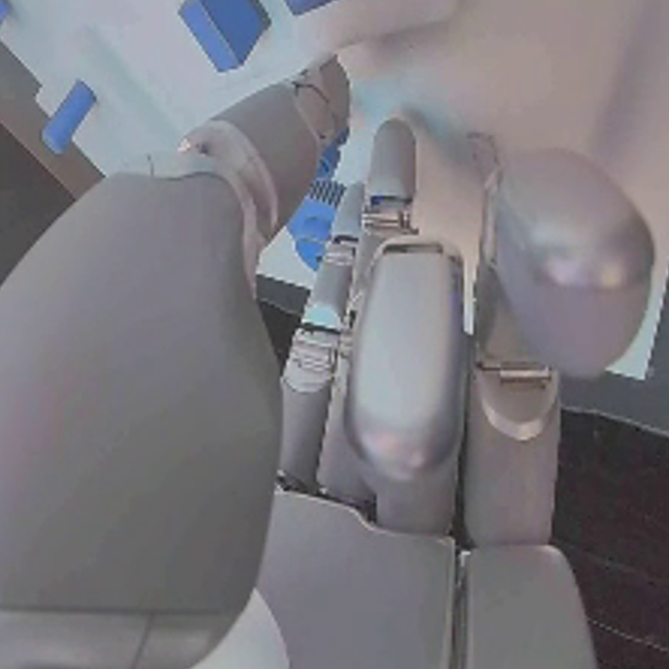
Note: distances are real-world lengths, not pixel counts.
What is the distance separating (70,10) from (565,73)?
0.221m

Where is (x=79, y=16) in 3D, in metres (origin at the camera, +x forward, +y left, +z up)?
(0.153, 0.125, 0.129)

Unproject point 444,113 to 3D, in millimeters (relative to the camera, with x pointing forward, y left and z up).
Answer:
(123, -37, 55)

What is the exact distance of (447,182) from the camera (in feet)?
0.477

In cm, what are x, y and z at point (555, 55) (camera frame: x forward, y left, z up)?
(9.2, -6.1, 5.5)

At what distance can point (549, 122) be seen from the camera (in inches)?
4.26

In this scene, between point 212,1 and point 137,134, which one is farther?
point 137,134

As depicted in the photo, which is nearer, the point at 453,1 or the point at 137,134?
the point at 453,1

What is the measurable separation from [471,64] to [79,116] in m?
0.218

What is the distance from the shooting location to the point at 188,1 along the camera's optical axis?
97mm

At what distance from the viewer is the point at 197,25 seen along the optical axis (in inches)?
3.96

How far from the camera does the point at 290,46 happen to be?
11.9cm

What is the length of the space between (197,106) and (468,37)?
129 mm

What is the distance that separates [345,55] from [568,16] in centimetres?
6.9

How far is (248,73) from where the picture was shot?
5.45 inches

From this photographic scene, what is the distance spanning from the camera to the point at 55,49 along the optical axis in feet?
0.627

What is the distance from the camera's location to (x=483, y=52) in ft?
0.330

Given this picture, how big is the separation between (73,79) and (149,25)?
12.1cm

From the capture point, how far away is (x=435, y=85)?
0.116m

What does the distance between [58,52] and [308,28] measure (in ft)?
0.640
